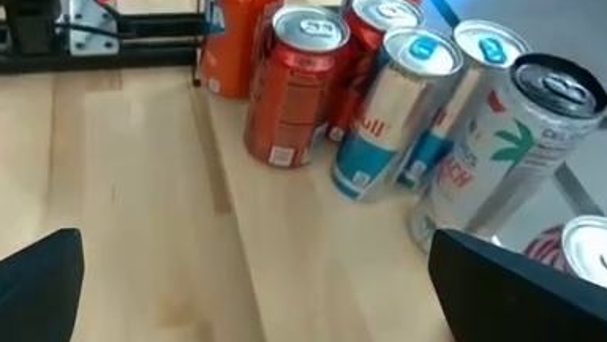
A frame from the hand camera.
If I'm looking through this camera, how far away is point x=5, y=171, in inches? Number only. 16.6
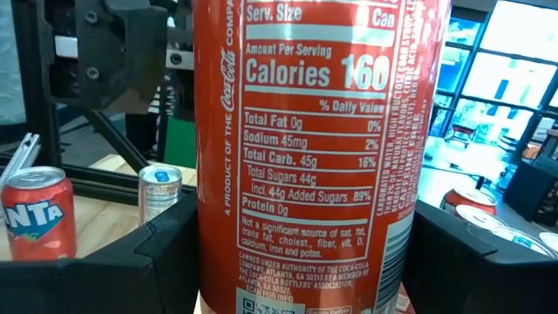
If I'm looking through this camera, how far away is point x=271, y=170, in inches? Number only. 2.4
